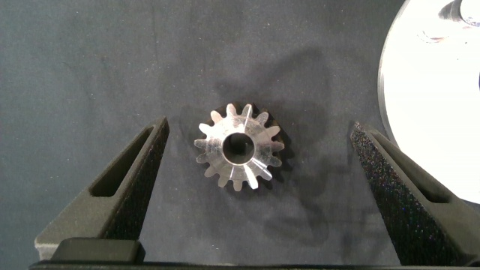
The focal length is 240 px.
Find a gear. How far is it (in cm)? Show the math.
Pixel: (234, 136)
Edge pixels: (234, 106), (243, 180)
Size in pixels = sqrt((243 - 234)^2 + (180 - 106)^2) = 75 px
Physical size: about 3.5 cm
Distance = focal length * physical size / size in pixels = 240 * 3.5 / 75 = 11.2 cm
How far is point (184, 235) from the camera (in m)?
0.15
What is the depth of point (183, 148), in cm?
14.0
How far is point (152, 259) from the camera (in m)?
0.15
